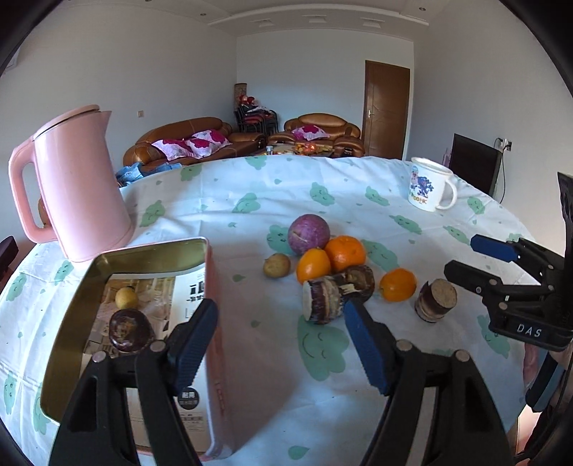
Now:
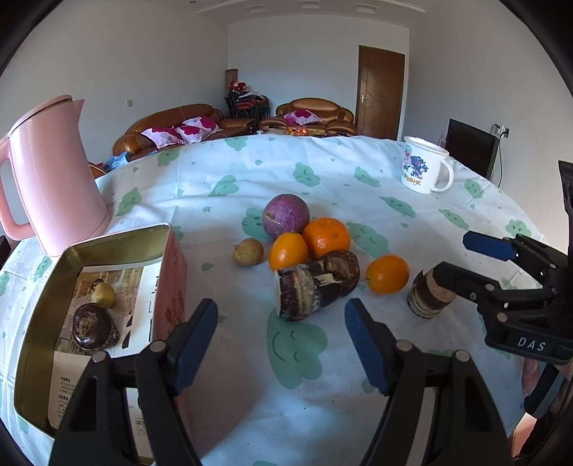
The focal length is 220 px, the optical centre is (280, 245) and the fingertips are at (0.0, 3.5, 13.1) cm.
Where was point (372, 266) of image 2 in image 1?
[385, 278]
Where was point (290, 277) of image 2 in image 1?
[319, 287]
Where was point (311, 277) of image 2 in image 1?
[337, 287]
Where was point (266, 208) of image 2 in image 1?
[292, 226]
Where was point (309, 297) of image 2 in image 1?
[335, 304]
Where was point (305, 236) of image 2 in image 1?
[328, 252]
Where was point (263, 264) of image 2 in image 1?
[289, 276]
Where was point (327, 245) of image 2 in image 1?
[346, 260]
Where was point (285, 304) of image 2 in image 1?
[315, 309]
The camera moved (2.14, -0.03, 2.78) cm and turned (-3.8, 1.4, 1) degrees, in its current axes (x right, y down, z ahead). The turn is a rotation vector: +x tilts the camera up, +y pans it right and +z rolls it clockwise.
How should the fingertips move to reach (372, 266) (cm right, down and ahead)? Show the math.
In image 1: (385, 278)
Lens distortion: small
Without the rotation = (385, 278) rotated by (3.8, -1.4, -1) degrees = (378, 261)
Shift in x = 378 - 372 = 6 px, too small to triangulate
Depth ≈ 17.5 cm
Right of the camera ≈ 7.9 cm
Down from the camera ≈ 1.8 cm
From the fingertips = (right, down, depth) - fingertips = (7.9, 1.8, 17.5) - (0.0, 3.5, 13.1) = (7.9, -1.7, 4.4) cm
Is that point where the fingertips would close? no
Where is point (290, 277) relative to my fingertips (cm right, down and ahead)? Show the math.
In image 1: (319, 287)
Lens distortion: small
Without the rotation = (319, 287) rotated by (3.8, -1.4, -1) degrees = (314, 271)
Shift in x = 314 - 290 = 24 px
Pixels from centre = 314 - 280 = 34 px
Depth = (focal length × move right - pixels from centre × move ahead) / shift = (220 × 2.14 - 34 × 2.78) / 24 = (470.8 - 94.52) / 24 = 376.28 / 24 = 15.7 cm
Right of the camera = (x - centre x) × depth / focal length = (290 - 280) × 15.7 / 220 = 0.7 cm
Down from the camera = (y - centre y) × depth / focal length = (277 - 245) × 15.7 / 220 = 2.3 cm
From the fingertips = (right, down, depth) - fingertips = (0.7, 2.3, 15.7) - (0.0, 3.5, 13.1) = (0.7, -1.2, 2.6) cm
Is that point where the fingertips would close? no
